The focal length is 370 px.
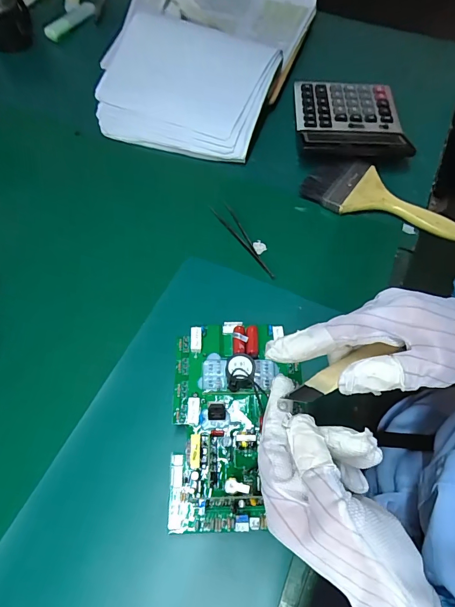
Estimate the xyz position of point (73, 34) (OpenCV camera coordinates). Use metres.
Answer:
(-0.272, -0.471, 0.731)

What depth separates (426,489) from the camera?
261 millimetres

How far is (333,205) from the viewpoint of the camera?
46.9 cm

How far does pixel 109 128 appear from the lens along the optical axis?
55.7cm

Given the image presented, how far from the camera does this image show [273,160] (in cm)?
54.0

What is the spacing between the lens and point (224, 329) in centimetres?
35.2

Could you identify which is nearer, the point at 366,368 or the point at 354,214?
the point at 366,368

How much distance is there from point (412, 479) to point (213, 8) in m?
0.824

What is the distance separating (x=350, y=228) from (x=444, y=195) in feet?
3.761

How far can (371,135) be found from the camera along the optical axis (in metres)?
0.522

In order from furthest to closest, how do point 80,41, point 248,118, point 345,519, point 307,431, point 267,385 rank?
point 80,41, point 248,118, point 267,385, point 307,431, point 345,519

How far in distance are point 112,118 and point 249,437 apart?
1.601 ft

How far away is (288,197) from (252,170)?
69mm

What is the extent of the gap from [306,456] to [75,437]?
0.236 meters

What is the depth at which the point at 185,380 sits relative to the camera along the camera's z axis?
33.0cm

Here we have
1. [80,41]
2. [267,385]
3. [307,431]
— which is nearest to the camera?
[307,431]

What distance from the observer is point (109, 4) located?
74.4cm

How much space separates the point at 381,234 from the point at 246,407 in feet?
0.940

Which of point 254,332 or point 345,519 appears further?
point 254,332

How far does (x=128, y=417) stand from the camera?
355mm

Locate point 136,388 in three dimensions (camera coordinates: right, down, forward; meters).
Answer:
(-0.091, 0.087, 0.367)

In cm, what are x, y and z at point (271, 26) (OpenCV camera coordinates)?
(7.7, -46.7, 69.3)
